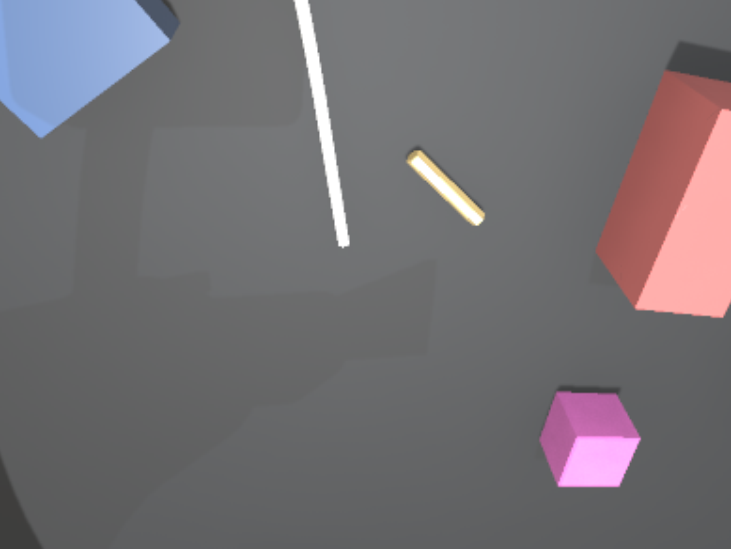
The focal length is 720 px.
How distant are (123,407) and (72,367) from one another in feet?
0.09

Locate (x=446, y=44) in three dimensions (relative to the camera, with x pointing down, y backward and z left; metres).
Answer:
(-0.076, -0.235, -0.027)

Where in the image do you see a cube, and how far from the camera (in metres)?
(589, 440), 0.300 metres

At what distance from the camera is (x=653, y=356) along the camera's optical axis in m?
0.32

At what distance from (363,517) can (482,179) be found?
0.19 metres

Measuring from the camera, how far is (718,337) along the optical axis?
316 mm

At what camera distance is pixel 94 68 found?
21.1 cm

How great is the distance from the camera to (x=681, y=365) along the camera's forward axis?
32.3 cm

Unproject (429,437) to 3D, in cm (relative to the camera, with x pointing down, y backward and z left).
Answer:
(7.5, -33.2, -3.0)

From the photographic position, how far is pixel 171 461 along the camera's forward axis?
32.5 cm

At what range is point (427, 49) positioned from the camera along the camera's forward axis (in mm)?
236

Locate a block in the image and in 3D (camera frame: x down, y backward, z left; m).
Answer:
(64, 31), at (-0.067, -0.205, 0.082)

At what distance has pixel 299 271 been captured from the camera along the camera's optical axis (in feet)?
0.91

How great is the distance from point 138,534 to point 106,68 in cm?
22.8

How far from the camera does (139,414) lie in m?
0.31
